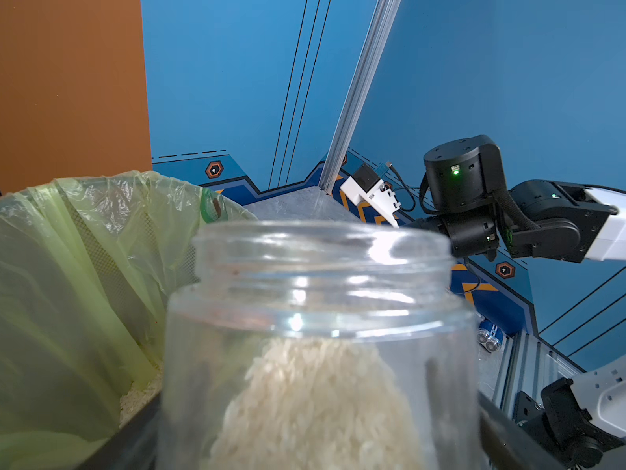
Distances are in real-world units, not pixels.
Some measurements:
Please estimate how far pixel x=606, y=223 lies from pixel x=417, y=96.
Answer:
About 60.1 centimetres.
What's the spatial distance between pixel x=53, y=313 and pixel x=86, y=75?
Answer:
About 32.9 centimetres.
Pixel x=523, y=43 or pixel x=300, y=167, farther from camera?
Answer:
Pixel x=300, y=167.
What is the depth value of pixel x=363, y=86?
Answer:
About 79.9 centimetres.
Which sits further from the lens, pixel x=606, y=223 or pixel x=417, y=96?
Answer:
Pixel x=417, y=96.
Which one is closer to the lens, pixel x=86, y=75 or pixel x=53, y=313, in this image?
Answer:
Pixel x=53, y=313.
